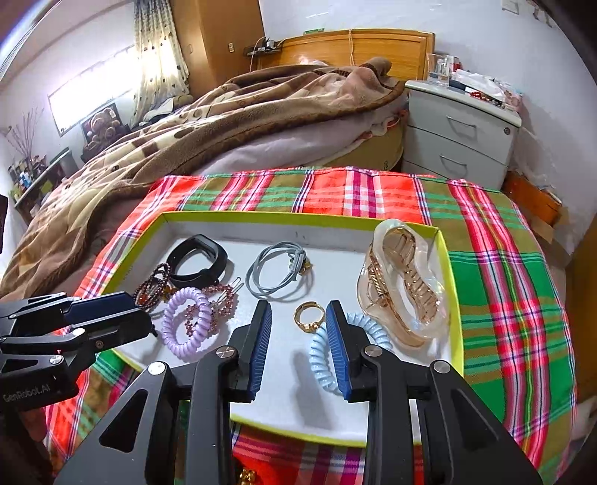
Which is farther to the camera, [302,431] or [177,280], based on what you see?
[177,280]

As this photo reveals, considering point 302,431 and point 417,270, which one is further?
point 417,270

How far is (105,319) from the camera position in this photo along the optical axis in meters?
0.092

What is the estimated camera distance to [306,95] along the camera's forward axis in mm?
806

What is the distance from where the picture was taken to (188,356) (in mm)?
141

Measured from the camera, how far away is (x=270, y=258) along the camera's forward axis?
0.198 meters

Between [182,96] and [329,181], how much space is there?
2.369m

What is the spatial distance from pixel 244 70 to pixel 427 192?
6.442 ft

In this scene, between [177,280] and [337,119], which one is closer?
[177,280]

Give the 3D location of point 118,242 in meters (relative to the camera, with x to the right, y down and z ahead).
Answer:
(-0.243, -0.011, 0.245)

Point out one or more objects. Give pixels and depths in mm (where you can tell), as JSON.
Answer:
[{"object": "blue coil tie", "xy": [324, 358]}, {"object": "purple coil tie", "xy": [184, 322]}, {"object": "tray", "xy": [444, 257], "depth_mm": 140}, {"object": "gold ring", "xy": [308, 317]}]

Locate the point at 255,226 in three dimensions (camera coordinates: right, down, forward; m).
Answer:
(-0.037, -0.022, 0.205)

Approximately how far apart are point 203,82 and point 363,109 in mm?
1821

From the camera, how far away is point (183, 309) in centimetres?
17.3

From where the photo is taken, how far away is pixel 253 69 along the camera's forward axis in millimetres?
1463

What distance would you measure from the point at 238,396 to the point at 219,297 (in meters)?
0.116

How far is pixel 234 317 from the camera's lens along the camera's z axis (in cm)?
16.3

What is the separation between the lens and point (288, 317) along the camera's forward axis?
15.9 cm
